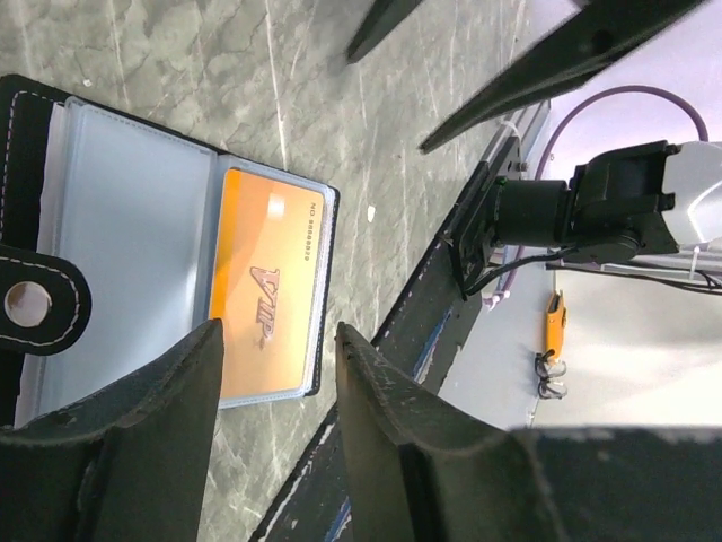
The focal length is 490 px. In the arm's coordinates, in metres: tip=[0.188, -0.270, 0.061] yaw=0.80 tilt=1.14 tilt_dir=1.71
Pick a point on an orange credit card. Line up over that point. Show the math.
Orange credit card: pixel (271, 211)
Spot straight below the gripper: (169, 312)
Offset right in the image ≈ 0.035 m
Offset up in the image ≈ 0.038 m
Image right, in the arm's axes = (cos(yaw), sin(yaw)) = (cos(0.80), sin(0.80)) = (0.697, 0.717)
Image up, in the arm's axes = (-sin(yaw), cos(yaw)) = (-0.717, 0.697)
Move = offset right × image right + offset up × image up = 0.035 × (0.697, 0.717) + 0.038 × (-0.717, 0.697) = (-0.003, 0.052) m
New position = tip + move = (0.188, -0.270) + (-0.003, 0.052) = (0.185, -0.218) m
Distance to move = √((-0.003)² + 0.052²) = 0.052 m
Lined up already (within 0.02 m)? 0.052 ≥ 0.02, so no
